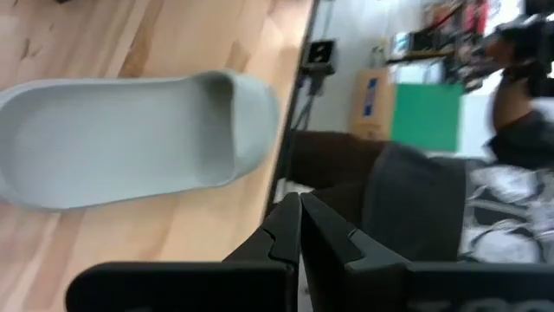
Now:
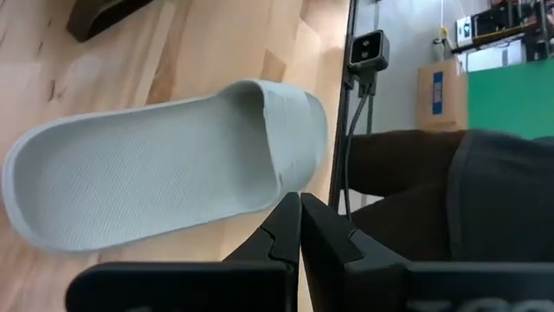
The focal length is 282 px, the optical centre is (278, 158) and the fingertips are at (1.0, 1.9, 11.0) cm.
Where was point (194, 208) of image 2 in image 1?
[158, 180]
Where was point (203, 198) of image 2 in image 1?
[167, 171]
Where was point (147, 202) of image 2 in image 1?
[115, 170]
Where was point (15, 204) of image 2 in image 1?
out of view
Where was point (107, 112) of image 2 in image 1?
[85, 79]
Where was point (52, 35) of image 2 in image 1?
out of view
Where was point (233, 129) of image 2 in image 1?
[200, 113]
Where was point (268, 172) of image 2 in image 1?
[227, 156]
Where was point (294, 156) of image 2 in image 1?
[251, 144]
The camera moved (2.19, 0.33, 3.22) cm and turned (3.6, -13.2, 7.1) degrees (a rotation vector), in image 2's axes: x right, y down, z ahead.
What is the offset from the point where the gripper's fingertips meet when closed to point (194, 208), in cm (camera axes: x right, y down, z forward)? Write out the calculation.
In image 1: (158, 180)
Lens distortion: small
Corrected for the turn = (158, 180) rotated by (-3.6, 13.2, -7.1) degrees = (233, 206)
Parallax in x = 233 - 194 = 39 px
Pixels from centre = 233 - 278 = -45 px
Depth = (focal length * move right - pixels from centre * move ahead) / parallax = (282 * 2.19 - (-45) * 3.22) / 39 = (617.58 - (-144.9)) / 39 = 762.48 / 39 = 19.6 cm
Right of the camera = (x - centre x) * depth / focal length = (194 - 278) * 19.6 / 282 = -5.8 cm
Down from the camera = (y - centre y) * depth / focal length = (208 - 158) * 19.6 / 282 = 3.5 cm
From the fingertips = (right, down, depth) - fingertips = (-5.8, 3.5, 19.6) - (1.0, 1.9, 11.0) = (-6.8, 1.6, 8.6) cm
Between the fingers? no
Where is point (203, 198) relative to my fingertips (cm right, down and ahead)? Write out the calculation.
In image 1: (167, 171)
Lens distortion: small
Corrected for the turn = (167, 171) rotated by (-3.6, 13.2, -7.1) degrees = (240, 197)
Parallax in x = 240 - 203 = 37 px
Pixels from centre = 240 - 278 = -38 px
Depth = (focal length * move right - pixels from centre * move ahead) / parallax = (282 * 2.19 - (-38) * 3.22) / 37 = (617.58 - (-122.36)) / 37 = 739.94 / 37 = 20.0 cm
Right of the camera = (x - centre x) * depth / focal length = (203 - 278) * 20.0 / 282 = -5.3 cm
Down from the camera = (y - centre y) * depth / focal length = (198 - 158) * 20.0 / 282 = 2.8 cm
From the fingertips = (right, down, depth) - fingertips = (-5.3, 2.8, 20.0) - (1.0, 1.9, 11.0) = (-6.3, 0.9, 9.0) cm
Between the fingers? no
